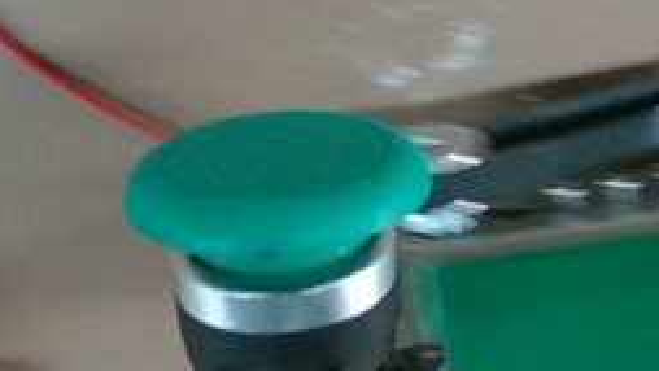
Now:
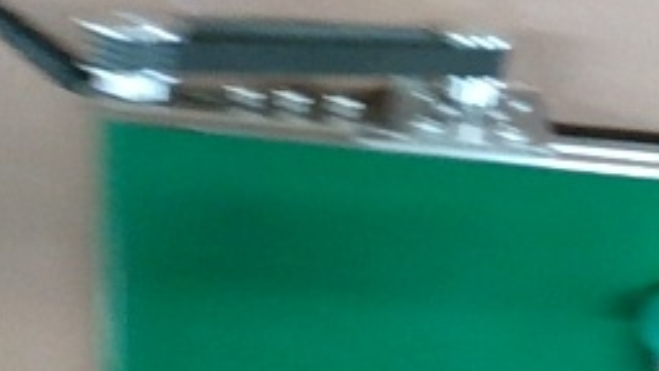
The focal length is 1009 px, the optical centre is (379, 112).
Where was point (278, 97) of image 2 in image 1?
[604, 188]
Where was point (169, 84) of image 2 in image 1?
[481, 209]
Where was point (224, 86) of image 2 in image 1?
[542, 191]
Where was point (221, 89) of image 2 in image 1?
[540, 194]
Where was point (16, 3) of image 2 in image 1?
hidden
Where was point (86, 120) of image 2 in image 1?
hidden
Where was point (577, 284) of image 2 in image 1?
out of view
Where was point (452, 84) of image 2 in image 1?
out of view
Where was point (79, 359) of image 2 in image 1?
out of view
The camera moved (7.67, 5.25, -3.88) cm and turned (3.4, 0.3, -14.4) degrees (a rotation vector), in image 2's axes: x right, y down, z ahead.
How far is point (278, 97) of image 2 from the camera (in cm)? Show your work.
Same point in image 1: (604, 188)
Lens distortion: small
With the camera's turn undone = (604, 188) rotated by (-3.4, -0.3, 14.4) degrees = (567, 301)
Shift in x = 567 - 278 = 289 px
Pixels from centre = 567 - 379 = 188 px
Depth = (focal length · move right - pixels from centre · move ahead) / shift = (1009 · 7.67 - 188 · (-3.88)) / 289 = (7739.03 - (-729.44)) / 289 = 8468.47 / 289 = 29.3 cm
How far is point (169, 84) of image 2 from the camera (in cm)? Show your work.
Same point in image 1: (481, 209)
Lens distortion: small
With the camera's turn undone = (481, 209) rotated by (-3.4, -0.3, 14.4) degrees = (441, 291)
Shift in x = 441 - 169 = 272 px
Pixels from centre = 441 - 379 = 62 px
Depth = (focal length · move right - pixels from centre · move ahead) / shift = (1009 · 7.67 - 62 · (-3.88)) / 272 = (7739.03 - (-240.56)) / 272 = 7979.59 / 272 = 29.3 cm
